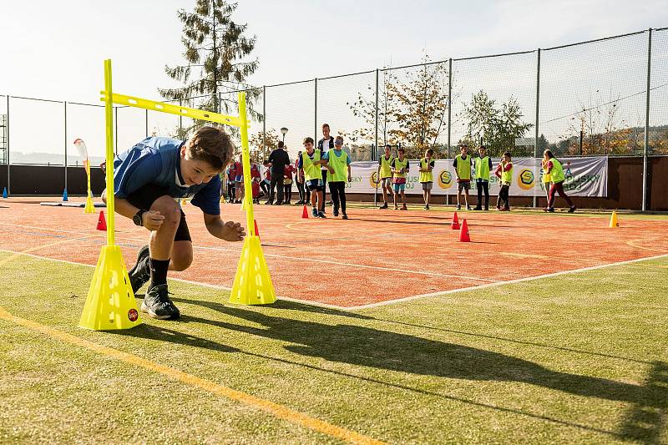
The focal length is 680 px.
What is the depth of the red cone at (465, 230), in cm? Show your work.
Edge pixels: (463, 218), (465, 242)
Real size ≈ 37.6 cm
Size in pixels = √((465 − 463)² + (242 − 218)²) = 24 px
Distance from the camera = focal length × real size / size in pixels = 680 × 37.6 / 24 = 1065.3 cm
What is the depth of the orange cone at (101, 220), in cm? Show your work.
Edge pixels: (103, 210), (100, 230)
Real size ≈ 38.0 cm
Size in pixels = √((103 − 100)² + (230 − 210)²) = 20 px
Distance from the camera = focal length × real size / size in pixels = 680 × 38.0 / 20 = 1292.0 cm
